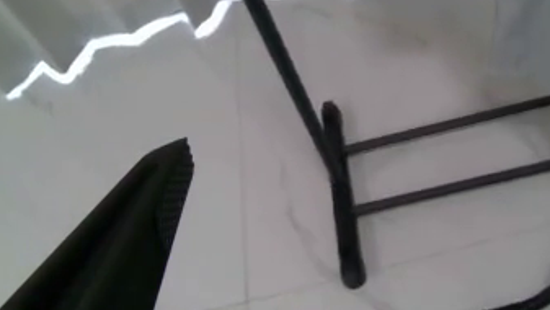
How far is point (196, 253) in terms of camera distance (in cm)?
96.7

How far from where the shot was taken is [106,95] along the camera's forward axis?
1.294 m

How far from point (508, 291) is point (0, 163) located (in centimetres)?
109.4

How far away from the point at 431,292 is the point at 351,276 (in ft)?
0.413

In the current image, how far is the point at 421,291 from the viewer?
79.4 cm

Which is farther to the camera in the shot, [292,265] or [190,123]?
[190,123]

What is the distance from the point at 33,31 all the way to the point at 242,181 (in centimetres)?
66.5

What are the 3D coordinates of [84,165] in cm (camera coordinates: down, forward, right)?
(2.4, 118.2, -39.6)

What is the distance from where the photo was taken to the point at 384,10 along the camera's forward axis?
1.187 metres

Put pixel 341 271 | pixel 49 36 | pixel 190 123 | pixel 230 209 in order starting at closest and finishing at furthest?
1. pixel 341 271
2. pixel 230 209
3. pixel 190 123
4. pixel 49 36

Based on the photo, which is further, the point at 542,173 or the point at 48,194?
the point at 48,194

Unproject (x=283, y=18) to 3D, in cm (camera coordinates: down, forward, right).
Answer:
(-32.0, 127.3, 2.1)

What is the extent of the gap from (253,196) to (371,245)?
248mm

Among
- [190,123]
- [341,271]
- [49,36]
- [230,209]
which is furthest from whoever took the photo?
[49,36]

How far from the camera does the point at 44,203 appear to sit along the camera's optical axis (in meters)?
1.157

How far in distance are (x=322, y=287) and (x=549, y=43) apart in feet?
1.632

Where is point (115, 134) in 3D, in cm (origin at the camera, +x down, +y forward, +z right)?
(-4.3, 121.1, -34.1)

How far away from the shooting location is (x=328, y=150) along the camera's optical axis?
864mm

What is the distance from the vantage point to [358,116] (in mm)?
1039

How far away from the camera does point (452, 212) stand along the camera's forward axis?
2.794 ft

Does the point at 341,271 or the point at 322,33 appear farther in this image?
the point at 322,33

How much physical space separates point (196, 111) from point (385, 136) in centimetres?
42.1

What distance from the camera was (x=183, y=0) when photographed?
1.296 m
